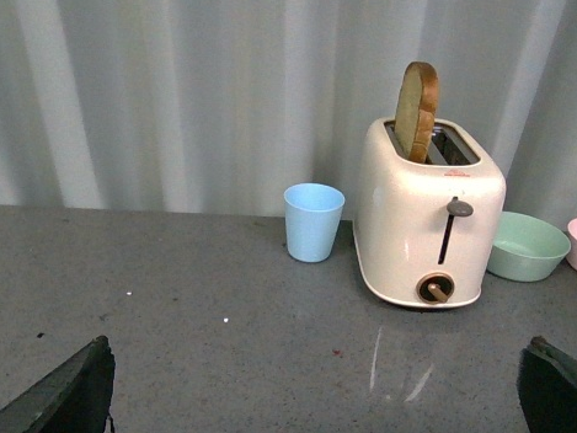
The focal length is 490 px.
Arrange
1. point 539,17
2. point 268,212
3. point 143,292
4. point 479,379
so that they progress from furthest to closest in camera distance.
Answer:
point 268,212, point 539,17, point 143,292, point 479,379

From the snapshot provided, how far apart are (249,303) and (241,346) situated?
0.246 ft

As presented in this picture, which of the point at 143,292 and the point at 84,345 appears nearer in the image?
the point at 84,345

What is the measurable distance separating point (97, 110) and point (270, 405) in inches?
18.59

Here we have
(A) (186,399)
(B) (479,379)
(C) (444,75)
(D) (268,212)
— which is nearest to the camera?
(A) (186,399)

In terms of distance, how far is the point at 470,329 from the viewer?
1.775ft

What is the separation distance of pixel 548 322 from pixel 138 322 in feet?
1.506

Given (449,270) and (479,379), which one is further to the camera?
(449,270)

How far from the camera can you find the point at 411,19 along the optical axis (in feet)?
2.026

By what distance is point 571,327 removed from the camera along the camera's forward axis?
55.3 cm

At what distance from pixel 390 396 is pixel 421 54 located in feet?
1.412

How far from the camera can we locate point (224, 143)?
27.91 inches

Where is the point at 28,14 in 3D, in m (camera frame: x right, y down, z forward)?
(-0.318, -0.248, 0.605)

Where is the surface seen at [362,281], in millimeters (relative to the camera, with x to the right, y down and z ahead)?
(92, 81, 614)

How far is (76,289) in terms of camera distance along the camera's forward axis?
0.570 m

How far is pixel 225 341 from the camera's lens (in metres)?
0.502

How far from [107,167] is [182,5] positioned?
0.257 m

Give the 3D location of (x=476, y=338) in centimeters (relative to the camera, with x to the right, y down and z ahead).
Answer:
(20.3, 13.2, 52.7)

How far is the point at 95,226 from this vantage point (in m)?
0.712

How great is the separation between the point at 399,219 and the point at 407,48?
0.811 feet

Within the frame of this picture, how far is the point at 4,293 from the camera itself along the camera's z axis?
55.6 centimetres

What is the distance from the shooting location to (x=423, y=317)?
554mm
